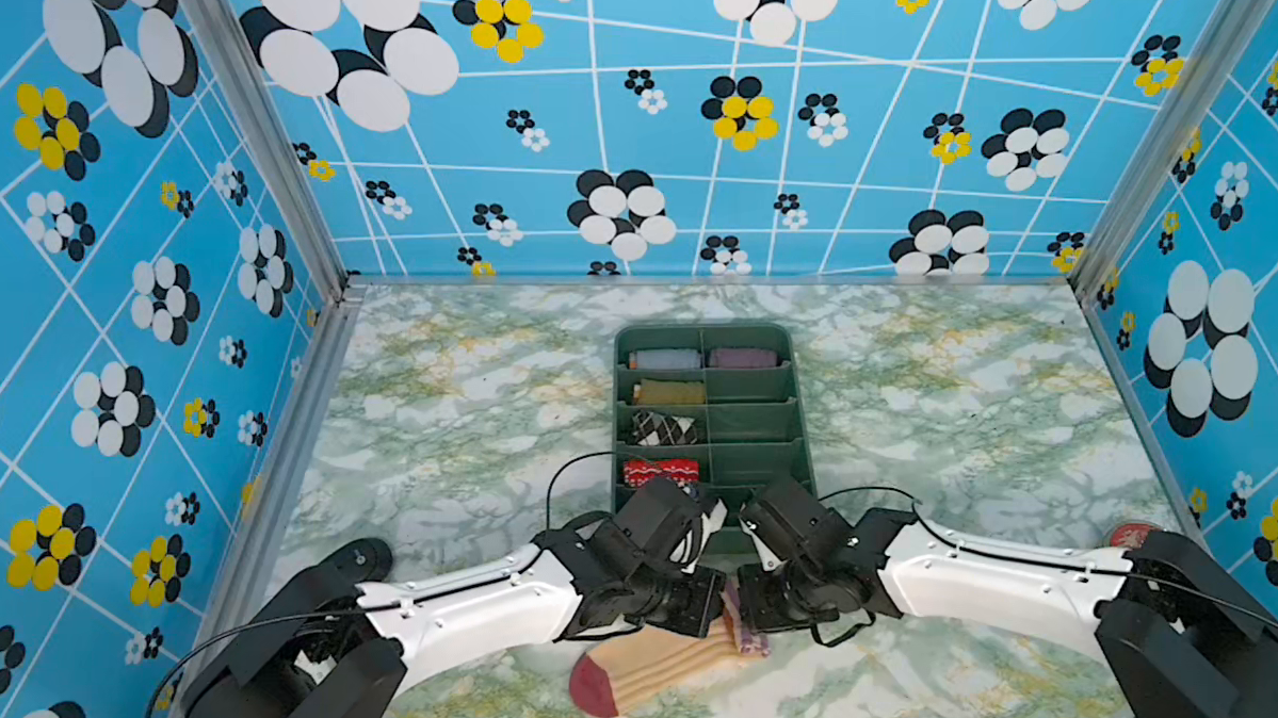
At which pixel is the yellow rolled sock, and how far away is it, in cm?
(652, 392), 101.0 cm
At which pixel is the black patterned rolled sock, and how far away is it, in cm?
(656, 429), 97.7 cm
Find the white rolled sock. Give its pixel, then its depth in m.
(657, 358), 1.053 m
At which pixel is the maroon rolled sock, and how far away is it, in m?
(723, 358), 1.054 m
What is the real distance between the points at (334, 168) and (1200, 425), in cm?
121.2
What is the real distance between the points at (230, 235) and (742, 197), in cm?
69.7
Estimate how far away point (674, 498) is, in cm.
69.6
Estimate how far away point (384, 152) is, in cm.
109.0
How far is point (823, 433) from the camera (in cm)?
105.4
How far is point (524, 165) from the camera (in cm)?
109.2
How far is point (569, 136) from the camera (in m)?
1.077
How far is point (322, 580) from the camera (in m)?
0.477
